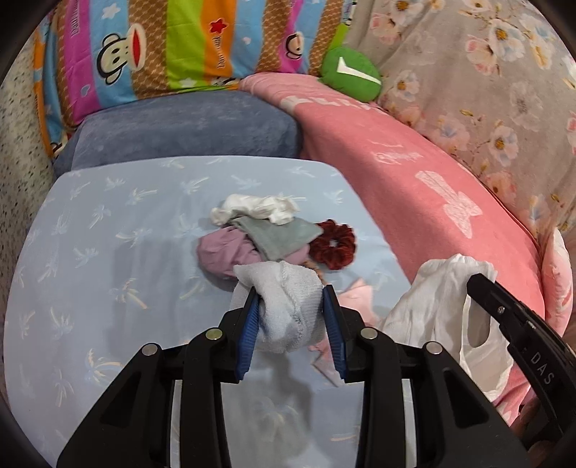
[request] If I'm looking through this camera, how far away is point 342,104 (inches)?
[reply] 29.3
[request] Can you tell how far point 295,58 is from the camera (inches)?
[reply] 31.2
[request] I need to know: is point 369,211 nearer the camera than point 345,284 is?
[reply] no
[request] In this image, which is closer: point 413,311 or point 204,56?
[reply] point 413,311
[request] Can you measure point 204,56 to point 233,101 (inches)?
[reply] 9.1
